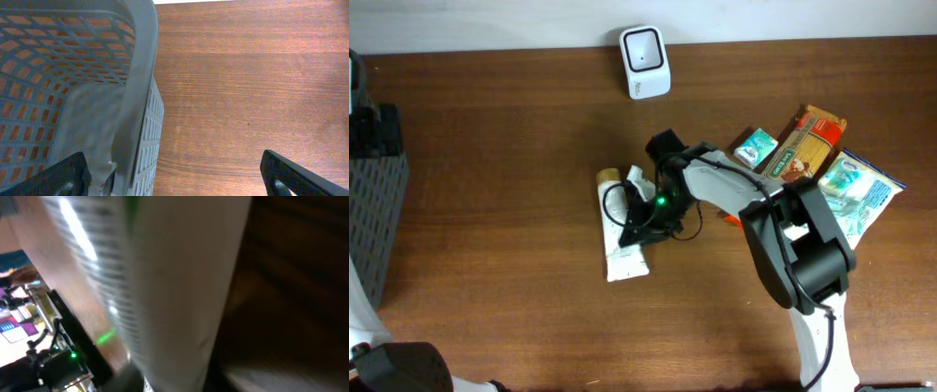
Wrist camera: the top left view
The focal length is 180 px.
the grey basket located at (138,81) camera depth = 4.8 inches
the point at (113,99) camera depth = 16.2 inches
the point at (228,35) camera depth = 16.9 inches
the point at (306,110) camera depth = 14.2 inches
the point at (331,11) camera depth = 16.0 inches
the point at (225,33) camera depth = 17.0 inches
